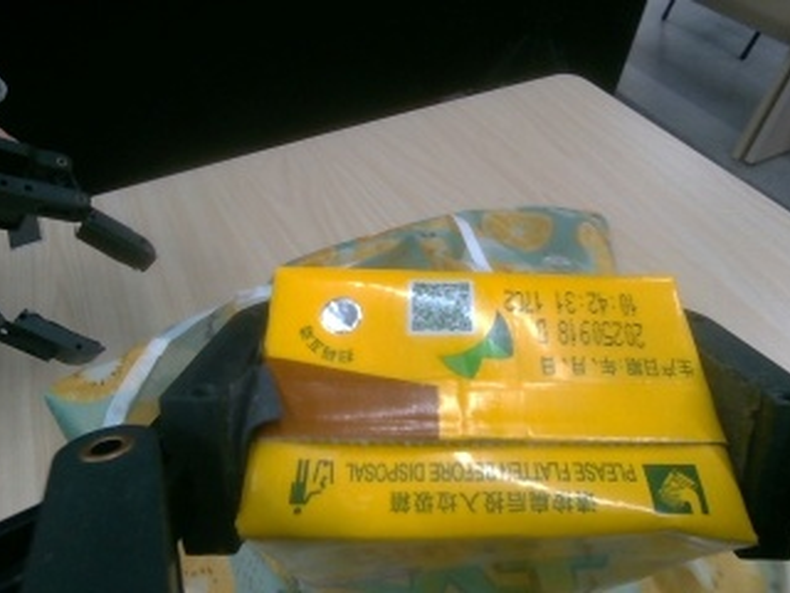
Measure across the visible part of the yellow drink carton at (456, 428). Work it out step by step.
Actual size ~ 6.2 cm
Edges: (270, 428), (719, 428)
Size in pixels = 719 - 270 = 449 px
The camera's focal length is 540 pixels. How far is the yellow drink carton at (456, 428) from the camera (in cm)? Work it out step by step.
Distance from the camera = focal length * actual size / size in pixels = 540 * 6.2 / 449 = 7.5 cm
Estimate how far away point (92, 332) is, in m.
0.338
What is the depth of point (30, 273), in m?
0.369
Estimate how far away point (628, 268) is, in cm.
38.7
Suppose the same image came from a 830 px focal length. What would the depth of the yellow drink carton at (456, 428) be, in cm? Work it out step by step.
Distance from the camera = focal length * actual size / size in pixels = 830 * 6.2 / 449 = 11.5 cm
